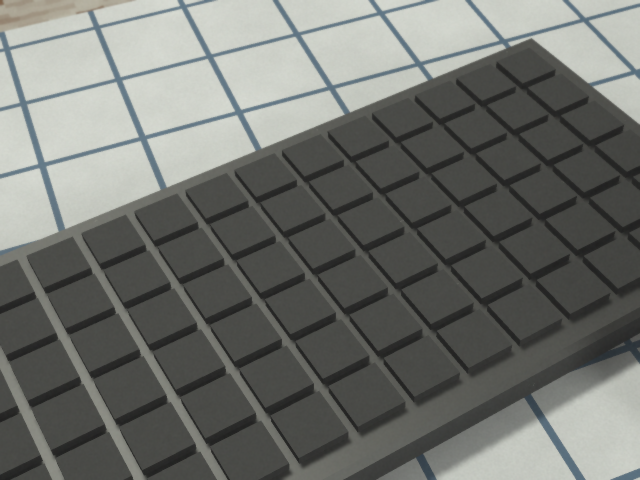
closer to viewer the point at (502, 97) vs the keyboard at (332, 289)	The keyboard at (332, 289).
closer to viewer the point at (7, 232) vs the point at (334, 372)	The point at (334, 372).
depth to the point at (552, 289)	318 millimeters.
distance camera to the point at (603, 180)	350 millimeters.
